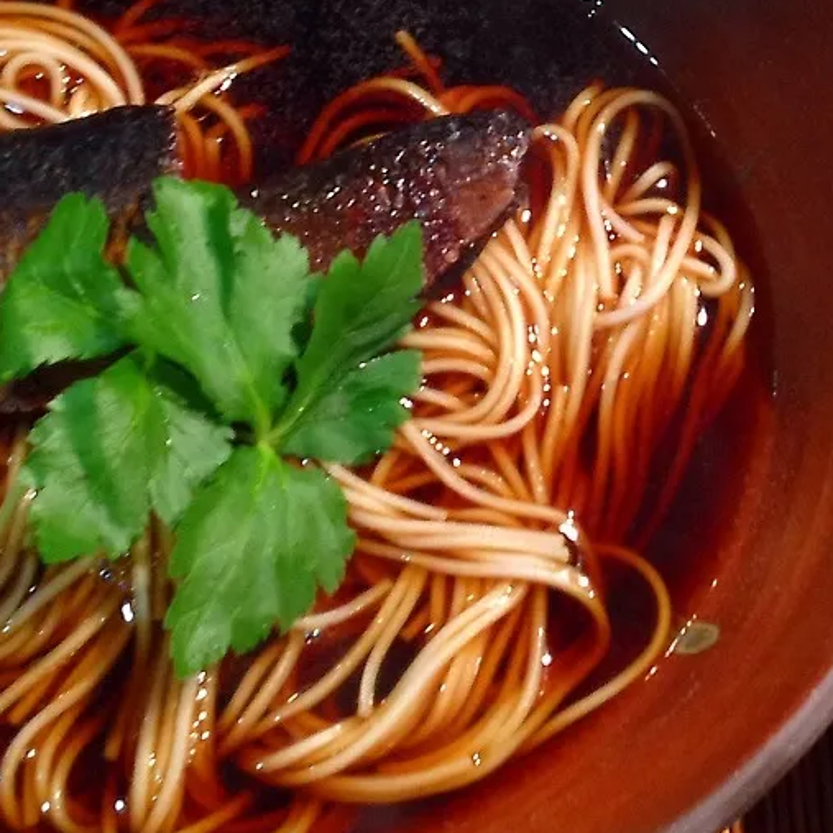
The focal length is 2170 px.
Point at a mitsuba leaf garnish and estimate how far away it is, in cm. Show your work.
Position in the image: (204, 400)
Endpoints: (160, 183), (258, 641)
Size in the image = sqrt((258 - 160)^2 + (641 - 183)^2) = 468 px
Real size: about 6.9 cm
Depth = focal length * real size / size in the image = 2170 * 6.9 / 468 = 32.0 cm
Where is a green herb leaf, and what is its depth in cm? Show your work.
Position in the image: (217, 296)
Endpoints: (171, 178), (266, 424)
Size in the image = sqrt((266 - 171)^2 + (424 - 178)^2) = 264 px
Real size: about 3.9 cm
Depth = focal length * real size / size in the image = 2170 * 3.9 / 264 = 32.1 cm
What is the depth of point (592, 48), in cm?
38.7
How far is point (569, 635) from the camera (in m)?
0.35
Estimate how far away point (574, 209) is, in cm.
38.4
